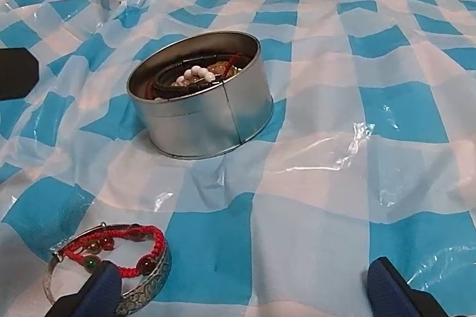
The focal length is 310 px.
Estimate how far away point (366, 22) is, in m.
0.28
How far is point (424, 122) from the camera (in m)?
0.17
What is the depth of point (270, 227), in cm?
13.1
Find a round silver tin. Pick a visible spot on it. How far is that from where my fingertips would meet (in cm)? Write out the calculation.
Where the fingertips would meet: pixel (247, 263), depth: about 12.9 cm
Round silver tin: pixel (204, 124), depth: about 18.2 cm
Forward = object depth - fingertip depth = 18.2 - 12.9 = 5.3 cm
Right of the fingertips: about -2.6 cm
Down from the fingertips: about -7.0 cm
Total distance = sqrt(forward^2 + right^2 + down^2) = sqrt(5.3^2 + (-2.6)^2 + (-7.0)^2) = 9.2 cm
